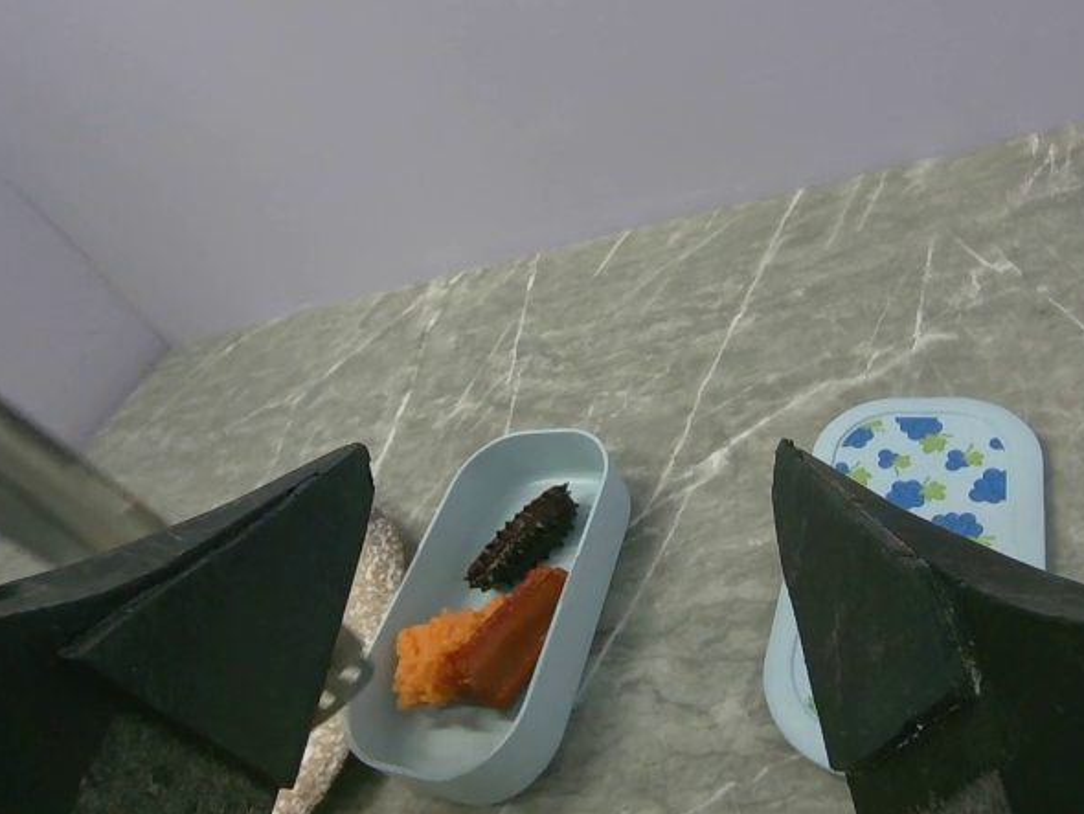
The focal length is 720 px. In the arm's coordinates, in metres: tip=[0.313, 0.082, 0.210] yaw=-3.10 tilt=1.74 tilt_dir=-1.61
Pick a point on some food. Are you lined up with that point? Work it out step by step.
Food: pixel (425, 645)
Spot straight below the gripper: (806, 811)
Error right in the picture ≈ -0.156 m
Error up in the picture ≈ 0.080 m
Picture right, in the arm's axes = (cos(yaw), sin(yaw)) = (cos(-3.10), sin(-3.10)) = (-0.999, -0.042)
Picture up, in the arm's axes = (-sin(yaw), cos(yaw)) = (0.042, -0.999)
Move = error right × picture right + error up × picture up = -0.156 × (-0.999, -0.042) + 0.080 × (0.042, -0.999) = (0.159, -0.073) m
Target = tip + move = (0.313, 0.082) + (0.159, -0.073) = (0.472, 0.009) m
Length of the move = √(0.159² + (-0.073)²) = 0.175 m
Lined up (within 0.02 m)? 0.175 ≥ 0.02, so no
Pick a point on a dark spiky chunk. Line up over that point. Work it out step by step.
Dark spiky chunk: pixel (535, 533)
Spot straight below the gripper: (806, 811)
Error right in the picture ≈ -0.108 m
Error up in the picture ≈ 0.142 m
Picture right, in the arm's axes = (cos(yaw), sin(yaw)) = (cos(-3.10), sin(-3.10)) = (-0.999, -0.042)
Picture up, in the arm's axes = (-sin(yaw), cos(yaw)) = (0.042, -0.999)
Move = error right × picture right + error up × picture up = -0.108 × (-0.999, -0.042) + 0.142 × (0.042, -0.999) = (0.114, -0.137) m
Target = tip + move = (0.313, 0.082) + (0.114, -0.137) = (0.427, -0.055) m
Length of the move = √(0.114² + (-0.137)²) = 0.178 m
Lined up to begin with (within 0.02 m)? 0.178 ≥ 0.02, so no
